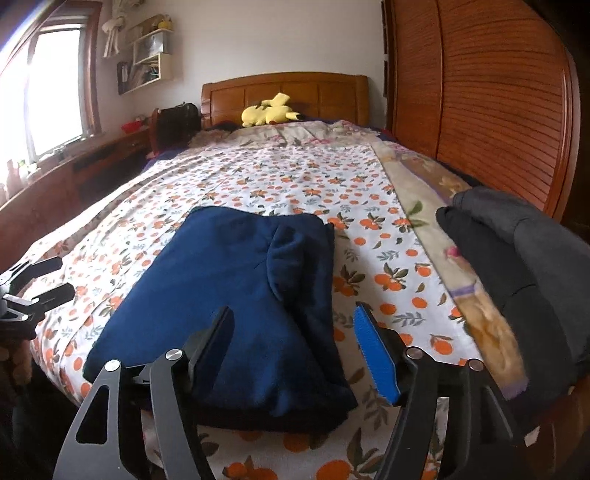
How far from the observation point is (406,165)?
0.62m

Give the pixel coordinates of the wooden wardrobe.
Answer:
(497,92)

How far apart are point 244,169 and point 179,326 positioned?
0.70m

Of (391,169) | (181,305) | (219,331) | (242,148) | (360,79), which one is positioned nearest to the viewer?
(219,331)

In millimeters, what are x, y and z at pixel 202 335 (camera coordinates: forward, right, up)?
(83, -38, -35)

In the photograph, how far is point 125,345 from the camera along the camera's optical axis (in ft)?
0.47

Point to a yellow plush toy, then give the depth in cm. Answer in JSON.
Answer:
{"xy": [269, 110], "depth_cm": 152.0}

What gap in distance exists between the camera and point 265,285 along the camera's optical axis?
0.705ft

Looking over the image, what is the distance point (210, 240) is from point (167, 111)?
57.46 inches

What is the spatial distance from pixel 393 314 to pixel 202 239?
250 millimetres

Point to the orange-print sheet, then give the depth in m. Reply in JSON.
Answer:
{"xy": [295, 177], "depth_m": 0.654}

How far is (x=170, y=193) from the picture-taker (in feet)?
2.09

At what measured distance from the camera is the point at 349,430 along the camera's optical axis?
0.12 metres

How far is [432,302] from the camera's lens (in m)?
0.23

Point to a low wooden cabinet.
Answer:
[73,177]

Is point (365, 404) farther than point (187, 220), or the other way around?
point (187, 220)

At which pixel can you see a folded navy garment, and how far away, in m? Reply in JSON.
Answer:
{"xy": [228, 280], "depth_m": 0.221}

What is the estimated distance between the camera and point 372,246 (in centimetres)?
36.4

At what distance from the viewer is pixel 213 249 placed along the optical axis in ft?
0.86

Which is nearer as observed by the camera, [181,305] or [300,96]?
[181,305]

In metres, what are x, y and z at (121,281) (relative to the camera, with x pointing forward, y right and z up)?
(0.303, -0.301, -0.053)

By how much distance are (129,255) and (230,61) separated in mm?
2054
